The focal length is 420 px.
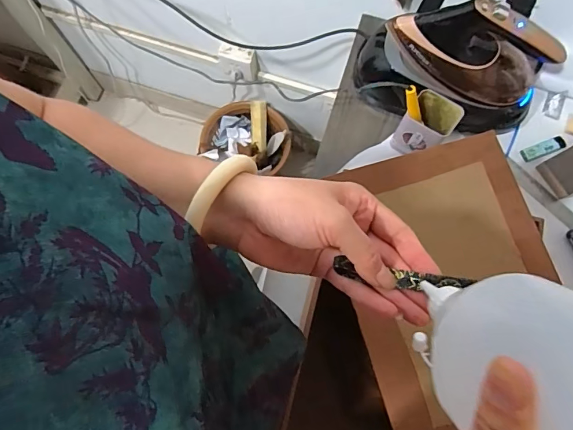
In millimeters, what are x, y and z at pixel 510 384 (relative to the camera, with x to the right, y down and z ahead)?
(76, 58, 141)

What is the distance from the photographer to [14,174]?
0.18m

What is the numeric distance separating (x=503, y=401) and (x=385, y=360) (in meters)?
0.32

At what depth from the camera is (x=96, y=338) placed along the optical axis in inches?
7.43

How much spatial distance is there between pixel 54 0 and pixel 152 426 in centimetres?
121.2

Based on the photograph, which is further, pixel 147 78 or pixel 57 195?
pixel 147 78

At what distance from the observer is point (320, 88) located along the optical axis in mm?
1119

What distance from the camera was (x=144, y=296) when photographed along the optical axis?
0.706 ft

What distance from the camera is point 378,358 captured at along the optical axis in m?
0.45

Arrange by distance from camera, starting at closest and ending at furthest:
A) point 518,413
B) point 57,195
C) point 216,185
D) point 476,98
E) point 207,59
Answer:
point 518,413 < point 57,195 < point 216,185 < point 476,98 < point 207,59

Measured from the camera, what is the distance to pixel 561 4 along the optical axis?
65.1cm

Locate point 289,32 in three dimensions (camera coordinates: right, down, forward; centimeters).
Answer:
(0.6, -40.2, 92.3)

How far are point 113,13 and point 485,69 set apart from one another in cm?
90.0

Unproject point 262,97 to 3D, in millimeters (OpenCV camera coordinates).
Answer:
(-71, -352, 1258)

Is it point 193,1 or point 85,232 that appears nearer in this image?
point 85,232

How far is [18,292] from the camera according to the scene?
17.0 centimetres

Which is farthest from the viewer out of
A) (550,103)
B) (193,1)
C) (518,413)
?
(193,1)

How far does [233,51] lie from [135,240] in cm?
90.9

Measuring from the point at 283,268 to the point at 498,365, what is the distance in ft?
0.58

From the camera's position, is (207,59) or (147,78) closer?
(207,59)

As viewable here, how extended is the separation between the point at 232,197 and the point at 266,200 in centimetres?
2.5

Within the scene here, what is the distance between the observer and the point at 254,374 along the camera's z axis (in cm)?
37.9

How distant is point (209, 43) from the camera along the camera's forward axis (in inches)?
41.85
